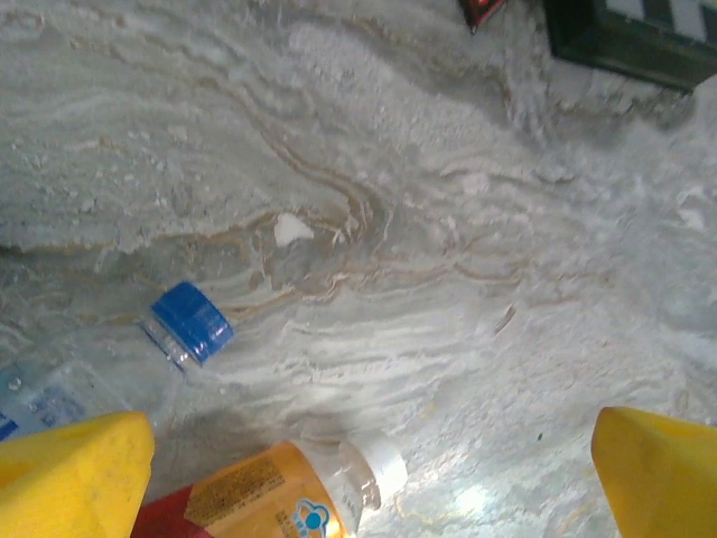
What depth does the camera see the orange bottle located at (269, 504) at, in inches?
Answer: 6.3 in
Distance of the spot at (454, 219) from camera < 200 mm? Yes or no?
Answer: No
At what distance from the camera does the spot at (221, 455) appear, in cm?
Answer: 20.4 cm
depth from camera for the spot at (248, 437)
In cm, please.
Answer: 21.0 cm
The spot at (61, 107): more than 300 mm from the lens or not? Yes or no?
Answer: No
